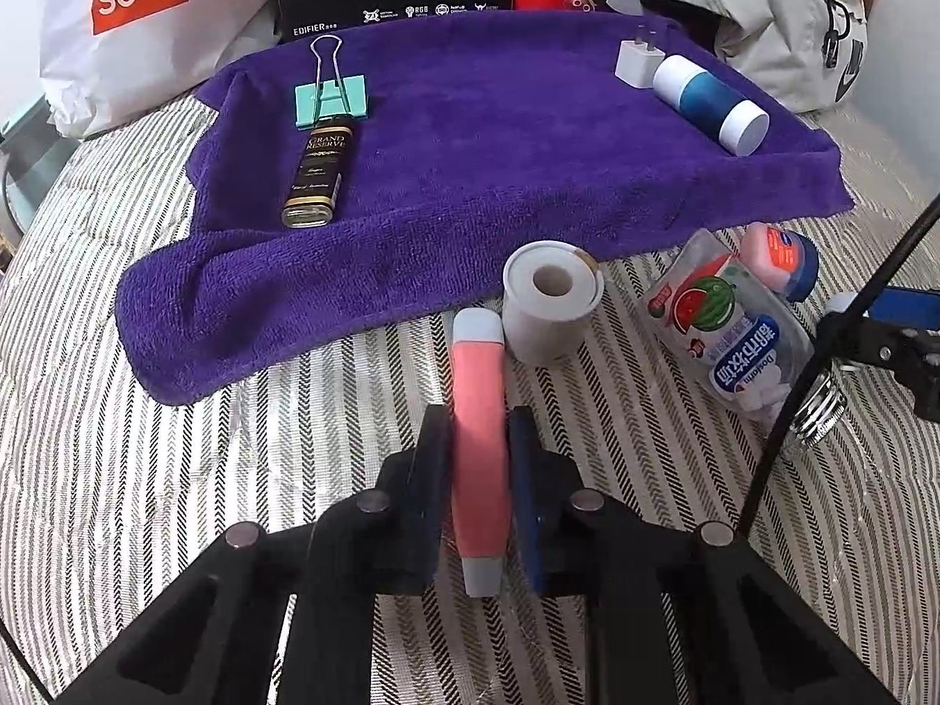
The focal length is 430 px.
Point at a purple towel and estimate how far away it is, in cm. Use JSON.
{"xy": [483, 141], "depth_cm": 20.3}
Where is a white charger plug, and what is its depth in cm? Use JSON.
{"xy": [638, 61], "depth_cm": 24.1}
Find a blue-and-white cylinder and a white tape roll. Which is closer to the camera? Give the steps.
Blue-and-white cylinder: pixel (708, 102), depth ≈ 20.5 cm
White tape roll: pixel (551, 301), depth ≈ 11.9 cm
Comparison: 11.9 < 20.5
Answer: white tape roll
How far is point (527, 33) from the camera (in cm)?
26.5
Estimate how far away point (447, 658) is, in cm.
8.6
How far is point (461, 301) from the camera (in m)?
0.147
